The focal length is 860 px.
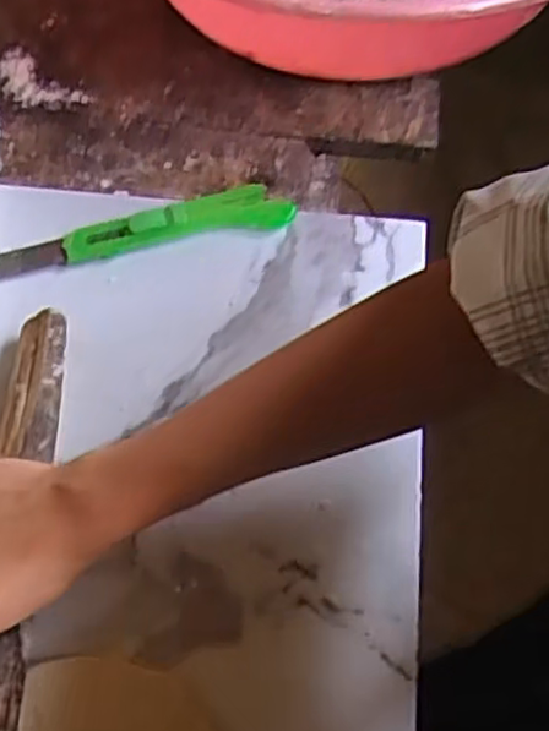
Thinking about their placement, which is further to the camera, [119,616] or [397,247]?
[397,247]

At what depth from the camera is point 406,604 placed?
1.424 ft

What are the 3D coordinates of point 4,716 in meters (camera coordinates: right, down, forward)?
(-0.121, 0.157, 0.373)

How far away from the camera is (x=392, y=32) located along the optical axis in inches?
19.89

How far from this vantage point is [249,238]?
53.1 centimetres

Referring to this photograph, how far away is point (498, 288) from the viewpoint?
0.344 meters

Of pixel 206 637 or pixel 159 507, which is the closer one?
pixel 159 507

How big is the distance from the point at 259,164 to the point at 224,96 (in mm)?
86

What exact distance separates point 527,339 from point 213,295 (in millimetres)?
225

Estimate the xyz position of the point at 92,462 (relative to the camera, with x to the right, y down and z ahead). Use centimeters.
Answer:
(-8.4, 4.5, 38.9)

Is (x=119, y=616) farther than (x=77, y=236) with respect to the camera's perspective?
No

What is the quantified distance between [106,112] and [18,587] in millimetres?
356

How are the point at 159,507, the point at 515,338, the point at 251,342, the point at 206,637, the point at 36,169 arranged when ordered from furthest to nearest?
1. the point at 36,169
2. the point at 251,342
3. the point at 206,637
4. the point at 159,507
5. the point at 515,338

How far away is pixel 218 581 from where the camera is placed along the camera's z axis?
0.436m

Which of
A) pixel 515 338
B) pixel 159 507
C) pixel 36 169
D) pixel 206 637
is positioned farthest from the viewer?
pixel 36 169

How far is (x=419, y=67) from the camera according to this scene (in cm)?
60.0

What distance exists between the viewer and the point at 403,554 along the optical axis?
44.6 cm

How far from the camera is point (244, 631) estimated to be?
1.396ft

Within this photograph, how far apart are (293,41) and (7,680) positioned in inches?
15.26

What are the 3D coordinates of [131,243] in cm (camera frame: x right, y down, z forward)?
(-8.8, -7.5, 52.2)

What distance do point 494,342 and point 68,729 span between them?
10.36 inches

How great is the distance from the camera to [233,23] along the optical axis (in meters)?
0.520

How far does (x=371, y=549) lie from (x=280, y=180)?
25.9cm
